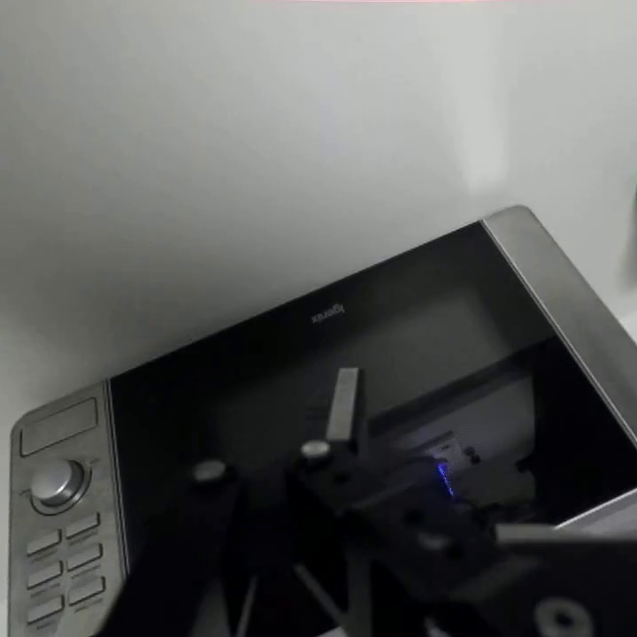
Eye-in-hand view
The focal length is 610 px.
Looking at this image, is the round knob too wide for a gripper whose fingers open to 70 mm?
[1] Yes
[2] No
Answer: [2] No
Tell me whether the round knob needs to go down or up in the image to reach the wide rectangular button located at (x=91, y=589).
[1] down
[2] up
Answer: [1] down
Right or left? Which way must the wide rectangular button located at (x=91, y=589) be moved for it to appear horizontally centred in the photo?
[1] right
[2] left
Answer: [1] right
